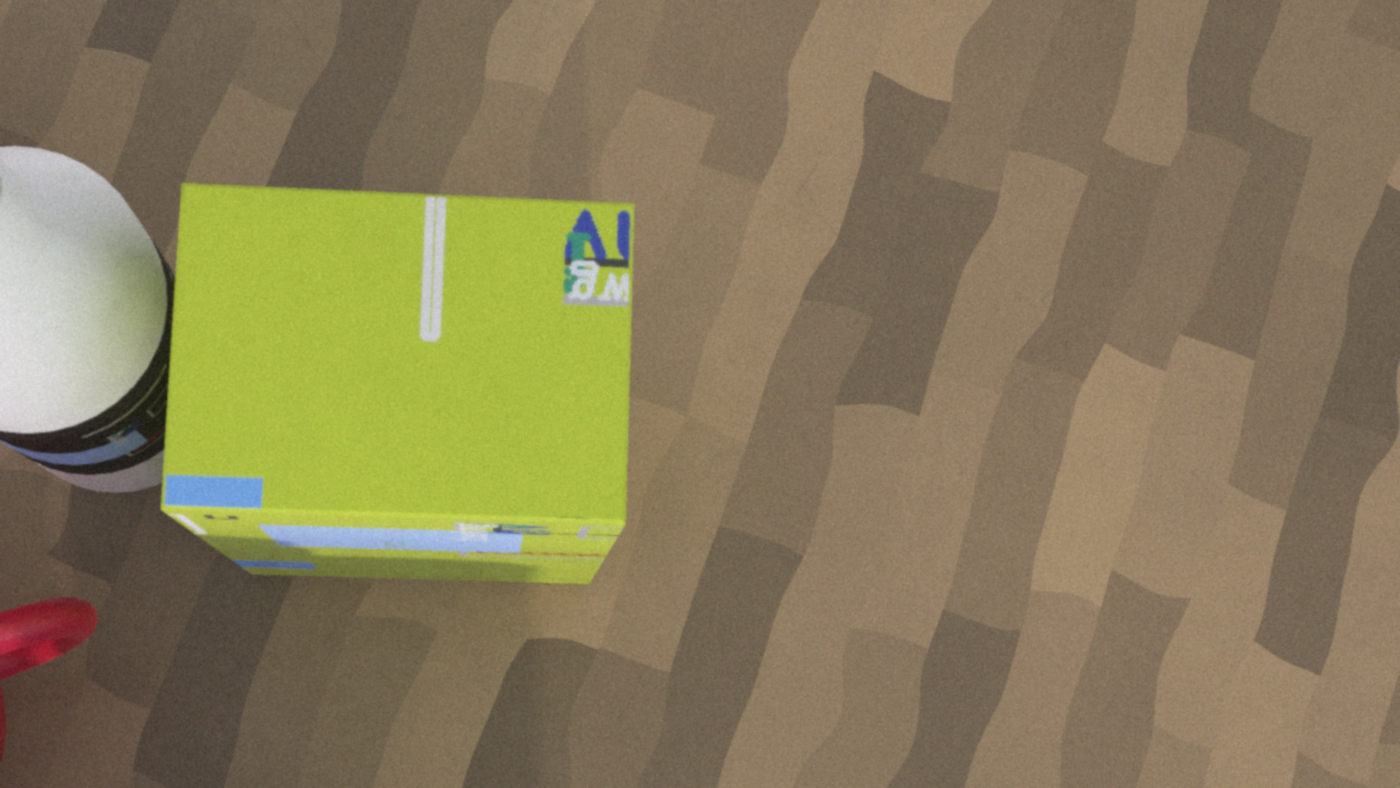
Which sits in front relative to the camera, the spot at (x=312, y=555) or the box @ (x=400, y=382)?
The box @ (x=400, y=382).
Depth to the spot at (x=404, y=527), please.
Around 453 millimeters.
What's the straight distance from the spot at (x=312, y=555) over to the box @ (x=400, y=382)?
Around 105 millimeters.
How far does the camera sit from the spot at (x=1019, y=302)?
Around 625 millimeters.
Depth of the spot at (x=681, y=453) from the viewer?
Around 608 millimeters.
